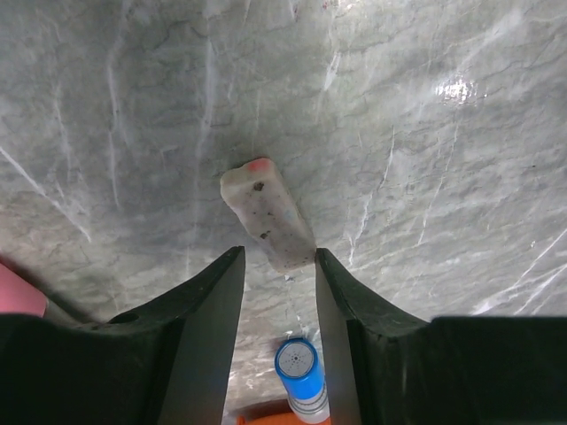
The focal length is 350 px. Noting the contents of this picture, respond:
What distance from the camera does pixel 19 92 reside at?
0.340 feet

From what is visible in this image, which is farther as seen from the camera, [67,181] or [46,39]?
[67,181]

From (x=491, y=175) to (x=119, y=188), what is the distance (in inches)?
5.77

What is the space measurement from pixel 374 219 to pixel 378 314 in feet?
0.262

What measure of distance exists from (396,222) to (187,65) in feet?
0.346

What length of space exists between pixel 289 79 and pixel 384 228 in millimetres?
82

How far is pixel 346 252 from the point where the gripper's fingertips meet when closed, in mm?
37

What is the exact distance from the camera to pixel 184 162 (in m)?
0.125

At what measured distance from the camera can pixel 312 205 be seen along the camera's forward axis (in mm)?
144

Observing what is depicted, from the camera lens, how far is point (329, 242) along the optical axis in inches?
6.34

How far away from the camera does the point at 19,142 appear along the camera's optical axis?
4.52 inches

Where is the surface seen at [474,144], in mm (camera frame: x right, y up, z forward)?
(69, 25, 129)

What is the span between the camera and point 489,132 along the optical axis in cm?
12.6

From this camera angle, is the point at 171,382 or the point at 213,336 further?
the point at 213,336

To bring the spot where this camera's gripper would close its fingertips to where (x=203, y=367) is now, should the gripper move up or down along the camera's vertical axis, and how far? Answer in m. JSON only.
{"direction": "down", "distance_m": 0.020}

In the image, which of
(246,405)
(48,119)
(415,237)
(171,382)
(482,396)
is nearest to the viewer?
(482,396)

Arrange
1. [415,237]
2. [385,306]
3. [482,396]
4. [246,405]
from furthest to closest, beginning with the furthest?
[246,405] > [415,237] > [385,306] > [482,396]

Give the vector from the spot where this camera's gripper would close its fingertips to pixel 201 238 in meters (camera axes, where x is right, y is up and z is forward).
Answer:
(-0.034, 0.006, 0.004)

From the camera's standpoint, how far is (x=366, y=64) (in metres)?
0.105

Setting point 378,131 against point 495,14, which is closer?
point 495,14

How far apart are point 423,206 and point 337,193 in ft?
0.129

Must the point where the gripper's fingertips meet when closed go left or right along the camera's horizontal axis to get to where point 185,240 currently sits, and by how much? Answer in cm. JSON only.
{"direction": "left", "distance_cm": 4.1}

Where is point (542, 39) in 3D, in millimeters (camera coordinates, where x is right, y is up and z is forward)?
(76, 52, 104)

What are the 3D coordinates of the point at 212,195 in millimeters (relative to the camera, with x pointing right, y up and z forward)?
(-30, 6, 136)

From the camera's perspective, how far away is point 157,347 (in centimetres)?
5.6

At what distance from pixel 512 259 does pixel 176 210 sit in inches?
6.69

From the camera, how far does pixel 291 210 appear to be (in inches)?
5.01
